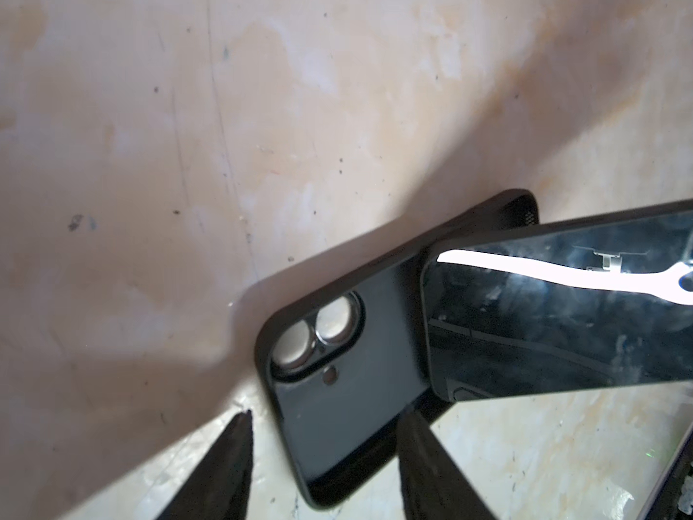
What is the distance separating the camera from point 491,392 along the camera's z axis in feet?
0.470

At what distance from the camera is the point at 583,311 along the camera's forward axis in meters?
0.124

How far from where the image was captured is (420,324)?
14.4 centimetres

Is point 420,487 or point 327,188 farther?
point 327,188

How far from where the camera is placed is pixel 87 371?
8.2 cm

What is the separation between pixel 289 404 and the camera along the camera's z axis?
0.113 meters

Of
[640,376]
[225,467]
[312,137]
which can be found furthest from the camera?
[640,376]

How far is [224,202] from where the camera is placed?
0.307 ft

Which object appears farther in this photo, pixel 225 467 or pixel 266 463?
pixel 266 463

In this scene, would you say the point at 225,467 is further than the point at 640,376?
No

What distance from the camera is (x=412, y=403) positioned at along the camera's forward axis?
148 mm

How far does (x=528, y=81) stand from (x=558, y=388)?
0.133 m

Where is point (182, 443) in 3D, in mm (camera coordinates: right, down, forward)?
(-50, 52, 98)

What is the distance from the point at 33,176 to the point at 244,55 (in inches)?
2.38

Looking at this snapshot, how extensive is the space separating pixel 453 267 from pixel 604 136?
0.169m

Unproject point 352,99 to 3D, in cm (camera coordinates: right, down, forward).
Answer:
(0.2, -5.2, 11.1)

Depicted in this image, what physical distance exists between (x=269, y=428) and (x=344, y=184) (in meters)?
0.084

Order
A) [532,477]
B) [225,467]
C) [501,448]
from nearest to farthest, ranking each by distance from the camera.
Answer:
[225,467] → [501,448] → [532,477]

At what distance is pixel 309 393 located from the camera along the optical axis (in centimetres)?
11.7

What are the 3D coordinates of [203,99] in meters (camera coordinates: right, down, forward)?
(-0.040, -0.042, 0.086)

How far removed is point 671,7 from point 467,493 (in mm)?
342

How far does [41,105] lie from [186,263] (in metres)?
0.047

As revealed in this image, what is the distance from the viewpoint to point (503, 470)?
20.2cm
